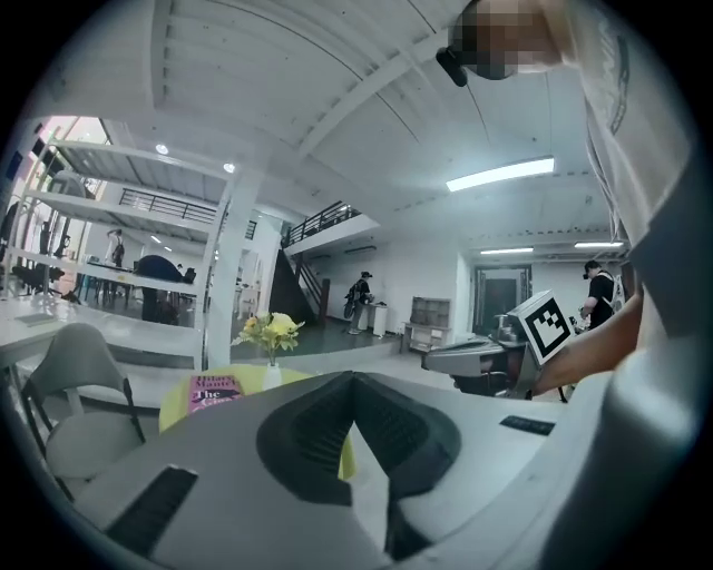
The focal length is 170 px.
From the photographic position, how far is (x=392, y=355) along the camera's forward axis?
10.946 ft

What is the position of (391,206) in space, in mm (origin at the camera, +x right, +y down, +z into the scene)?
(662, -1439, 2941)

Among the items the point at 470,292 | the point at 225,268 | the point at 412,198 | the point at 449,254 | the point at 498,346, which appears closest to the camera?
the point at 498,346

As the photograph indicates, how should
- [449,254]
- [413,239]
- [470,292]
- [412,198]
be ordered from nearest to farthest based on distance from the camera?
1. [412,198]
2. [449,254]
3. [413,239]
4. [470,292]

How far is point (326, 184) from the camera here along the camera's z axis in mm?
2146

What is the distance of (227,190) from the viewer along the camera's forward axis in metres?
0.956

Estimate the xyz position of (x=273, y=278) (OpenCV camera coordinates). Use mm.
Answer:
(-1861, -101, 3562)

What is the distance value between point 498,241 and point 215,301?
5304 millimetres

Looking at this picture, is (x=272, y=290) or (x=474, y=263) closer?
(x=272, y=290)

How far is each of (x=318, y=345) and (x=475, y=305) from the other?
5.218 metres

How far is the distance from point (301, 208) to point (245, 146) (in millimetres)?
6260

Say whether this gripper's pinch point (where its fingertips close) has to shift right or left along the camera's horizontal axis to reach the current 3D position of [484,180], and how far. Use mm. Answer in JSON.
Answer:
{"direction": "right", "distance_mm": 1349}

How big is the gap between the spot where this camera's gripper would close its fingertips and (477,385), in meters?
0.192

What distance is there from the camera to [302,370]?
6.592 ft

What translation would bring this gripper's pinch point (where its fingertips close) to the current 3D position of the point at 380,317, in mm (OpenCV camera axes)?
(588, 795, 3928)

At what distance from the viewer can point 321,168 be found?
80.73 inches

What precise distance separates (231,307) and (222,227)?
803 millimetres

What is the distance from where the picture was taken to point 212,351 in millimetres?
1203

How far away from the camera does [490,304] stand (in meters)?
5.052

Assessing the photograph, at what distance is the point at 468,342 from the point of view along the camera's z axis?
22.4cm

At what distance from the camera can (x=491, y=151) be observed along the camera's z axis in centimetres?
129.8

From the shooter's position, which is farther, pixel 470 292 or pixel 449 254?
pixel 470 292

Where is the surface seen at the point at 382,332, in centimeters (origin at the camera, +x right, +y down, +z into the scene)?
(65.2, 120.6, 400.3)

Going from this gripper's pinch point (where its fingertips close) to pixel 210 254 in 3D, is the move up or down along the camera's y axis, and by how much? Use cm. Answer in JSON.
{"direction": "up", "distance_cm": 24.9}

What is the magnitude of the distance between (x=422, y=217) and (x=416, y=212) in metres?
0.259

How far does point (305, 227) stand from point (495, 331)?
7104 millimetres
